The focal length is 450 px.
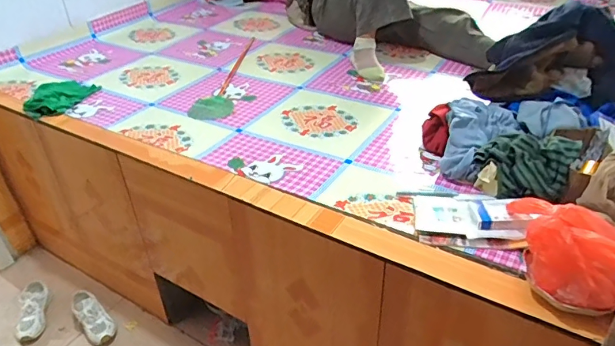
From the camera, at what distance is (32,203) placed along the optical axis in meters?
1.885

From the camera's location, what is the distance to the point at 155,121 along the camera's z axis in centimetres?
142.2

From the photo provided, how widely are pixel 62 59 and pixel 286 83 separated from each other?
99.0cm

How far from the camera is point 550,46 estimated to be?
51.73 inches

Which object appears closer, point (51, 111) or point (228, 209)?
point (228, 209)

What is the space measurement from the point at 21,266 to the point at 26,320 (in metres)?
0.424

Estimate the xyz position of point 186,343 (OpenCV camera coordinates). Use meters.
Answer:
(-0.442, 0.622, 1.655)

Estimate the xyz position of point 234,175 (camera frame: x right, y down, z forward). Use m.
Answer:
(-0.185, 0.007, 1.145)

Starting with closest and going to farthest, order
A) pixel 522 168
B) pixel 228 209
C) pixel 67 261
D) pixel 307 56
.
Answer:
pixel 522 168 → pixel 228 209 → pixel 307 56 → pixel 67 261

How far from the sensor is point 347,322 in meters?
1.061

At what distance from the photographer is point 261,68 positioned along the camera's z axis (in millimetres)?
1771

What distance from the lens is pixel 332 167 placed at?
3.848 ft

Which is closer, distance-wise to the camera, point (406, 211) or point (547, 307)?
point (547, 307)

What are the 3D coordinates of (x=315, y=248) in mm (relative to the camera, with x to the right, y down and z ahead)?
(17, 165, 999)

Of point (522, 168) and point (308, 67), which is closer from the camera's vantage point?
point (522, 168)

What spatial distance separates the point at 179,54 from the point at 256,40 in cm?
33.7

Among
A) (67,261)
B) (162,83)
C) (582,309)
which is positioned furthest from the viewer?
(67,261)

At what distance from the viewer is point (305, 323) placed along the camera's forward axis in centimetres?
115.9

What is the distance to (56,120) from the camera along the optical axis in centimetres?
141.6

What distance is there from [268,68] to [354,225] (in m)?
0.990

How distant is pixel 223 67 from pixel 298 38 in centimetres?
45.6

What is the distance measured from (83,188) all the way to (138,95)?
0.365 meters

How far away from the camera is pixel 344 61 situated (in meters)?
1.821
